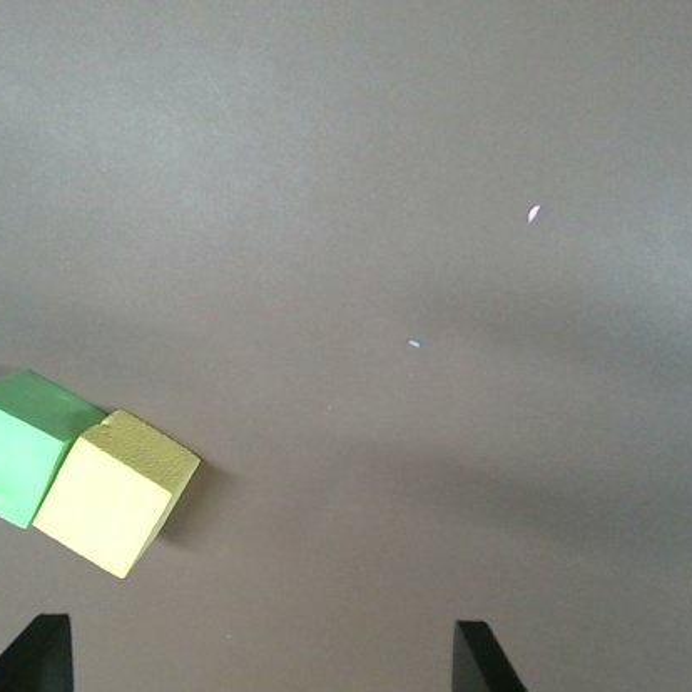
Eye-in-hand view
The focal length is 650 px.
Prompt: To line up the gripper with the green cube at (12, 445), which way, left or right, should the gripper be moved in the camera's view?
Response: Left

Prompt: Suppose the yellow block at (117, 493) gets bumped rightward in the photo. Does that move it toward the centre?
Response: Yes

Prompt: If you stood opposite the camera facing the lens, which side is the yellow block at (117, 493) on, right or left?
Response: Right

